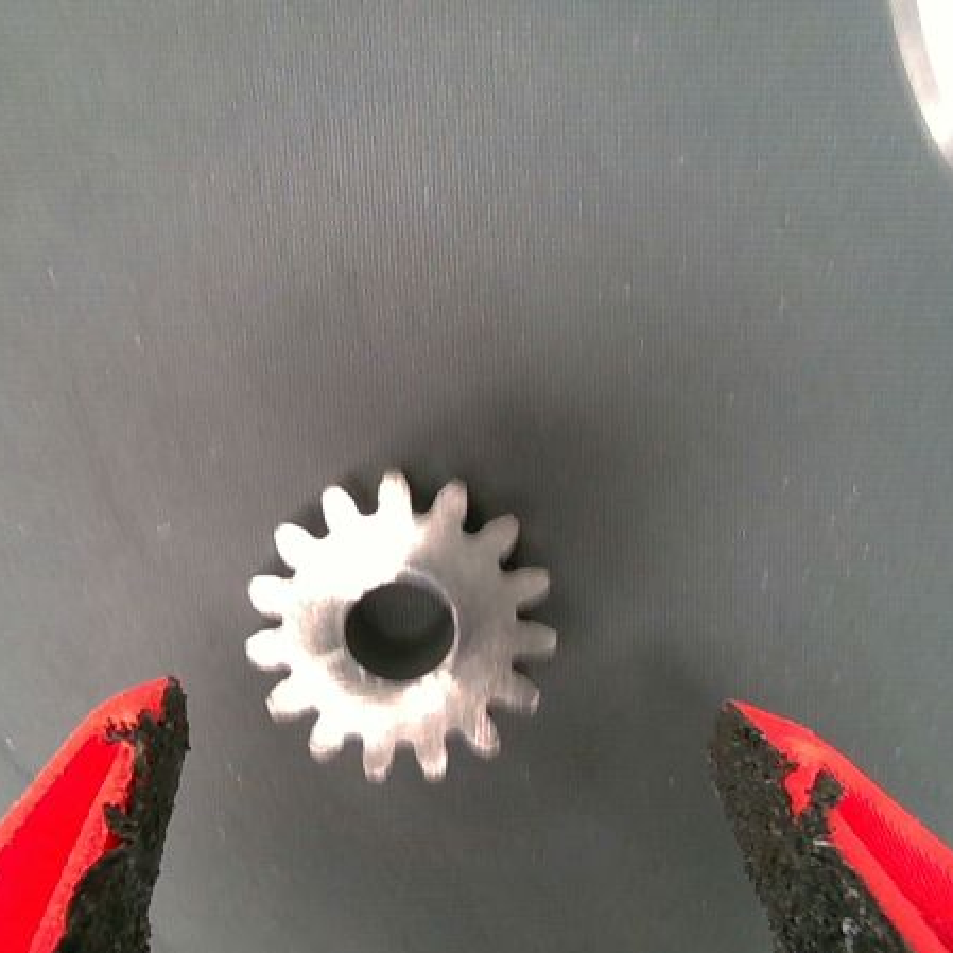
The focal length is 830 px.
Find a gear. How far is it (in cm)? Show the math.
Pixel: (387, 546)
Edges: (401, 474), (401, 743)
Size in pixels = 743 - 474 = 269 px
True size ~ 4.3 cm
Depth = focal length * true size / size in pixels = 830 * 4.3 / 269 = 13.3 cm
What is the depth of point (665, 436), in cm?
12.9
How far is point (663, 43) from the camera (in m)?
0.12
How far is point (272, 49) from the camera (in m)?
0.12
